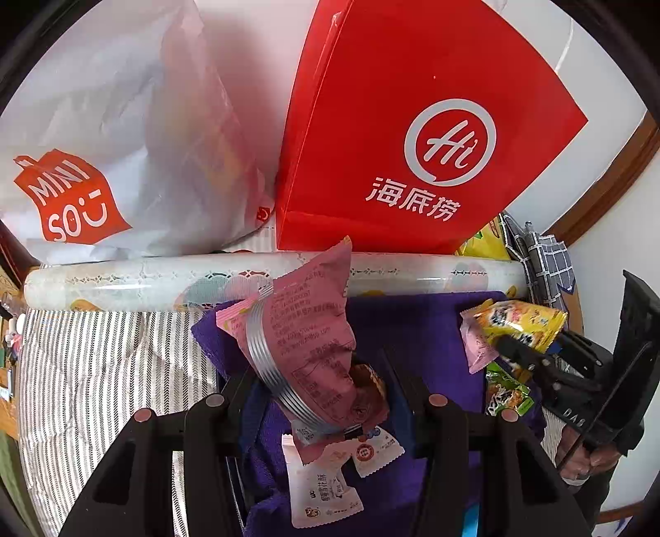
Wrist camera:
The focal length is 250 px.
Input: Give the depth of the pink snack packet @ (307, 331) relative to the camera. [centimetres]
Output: 8.9 cm
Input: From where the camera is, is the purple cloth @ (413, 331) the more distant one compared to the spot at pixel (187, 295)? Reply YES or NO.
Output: YES
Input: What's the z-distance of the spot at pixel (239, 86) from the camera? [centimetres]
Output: 17.3 cm
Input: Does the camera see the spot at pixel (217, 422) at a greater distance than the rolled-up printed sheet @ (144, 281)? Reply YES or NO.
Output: NO
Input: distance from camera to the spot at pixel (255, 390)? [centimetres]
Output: 8.2 cm
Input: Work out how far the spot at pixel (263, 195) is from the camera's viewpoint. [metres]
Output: 0.261 m
